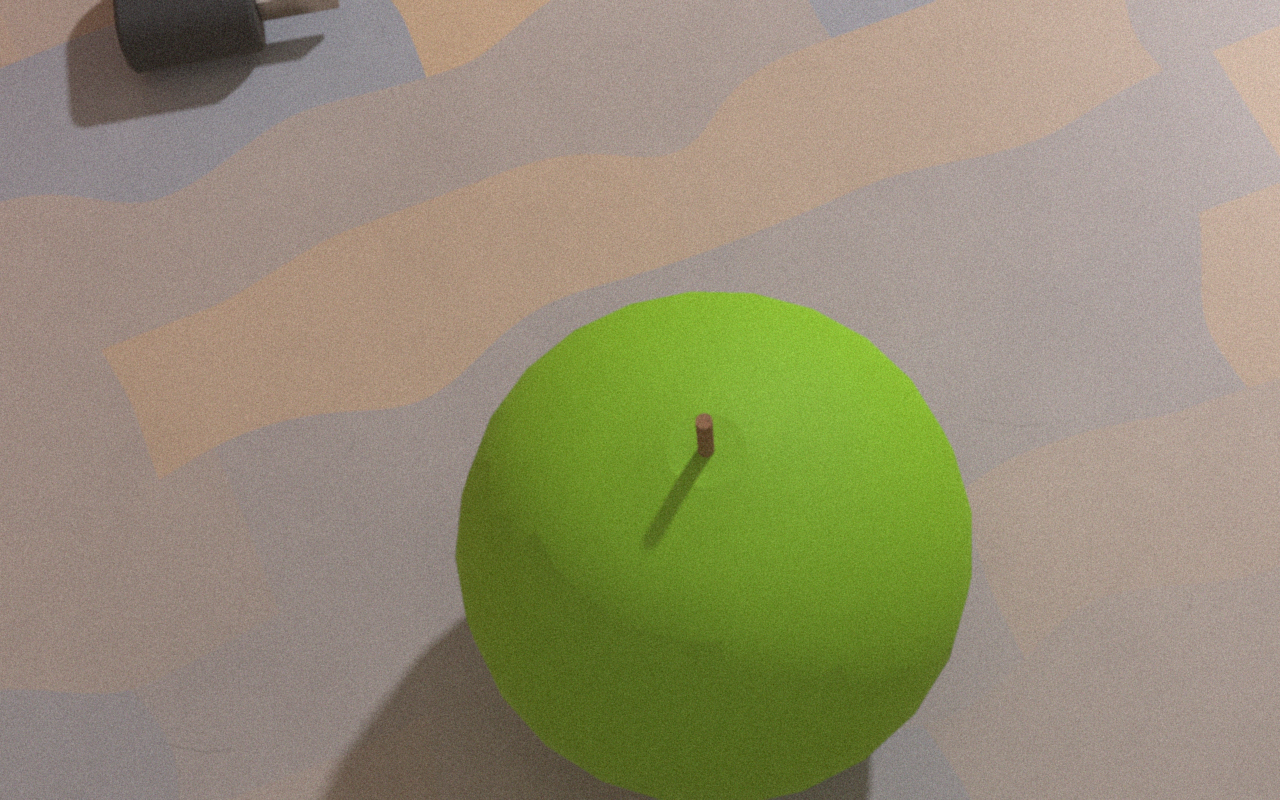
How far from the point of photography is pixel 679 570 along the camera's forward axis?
317mm

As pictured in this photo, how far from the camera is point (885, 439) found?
1.079 feet

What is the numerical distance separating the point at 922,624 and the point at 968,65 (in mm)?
151

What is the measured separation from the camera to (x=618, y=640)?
0.320m

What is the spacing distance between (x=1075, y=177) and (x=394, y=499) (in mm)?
147

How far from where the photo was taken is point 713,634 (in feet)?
1.038

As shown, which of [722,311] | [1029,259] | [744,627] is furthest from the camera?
[1029,259]

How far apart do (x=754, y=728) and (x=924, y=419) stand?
0.056 m

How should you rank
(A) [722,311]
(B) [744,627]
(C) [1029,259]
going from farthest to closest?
1. (C) [1029,259]
2. (A) [722,311]
3. (B) [744,627]

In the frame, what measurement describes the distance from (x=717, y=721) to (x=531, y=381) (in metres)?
0.062

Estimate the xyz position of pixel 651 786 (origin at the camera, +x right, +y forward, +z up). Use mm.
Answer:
(2, 338, -60)

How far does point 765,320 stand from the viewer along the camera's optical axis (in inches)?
13.32

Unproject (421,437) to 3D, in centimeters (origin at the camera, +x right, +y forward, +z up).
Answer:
(-4.1, 41.1, -0.7)

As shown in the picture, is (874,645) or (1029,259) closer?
(874,645)

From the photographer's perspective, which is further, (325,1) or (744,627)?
(325,1)

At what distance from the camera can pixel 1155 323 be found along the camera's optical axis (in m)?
0.412

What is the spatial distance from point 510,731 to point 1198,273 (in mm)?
157

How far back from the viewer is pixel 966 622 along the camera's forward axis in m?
0.389

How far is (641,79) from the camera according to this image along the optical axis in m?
0.443

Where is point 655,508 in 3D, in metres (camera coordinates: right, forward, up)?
(0.002, 0.319, -0.016)

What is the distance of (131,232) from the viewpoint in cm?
43.4

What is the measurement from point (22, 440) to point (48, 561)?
0.086ft
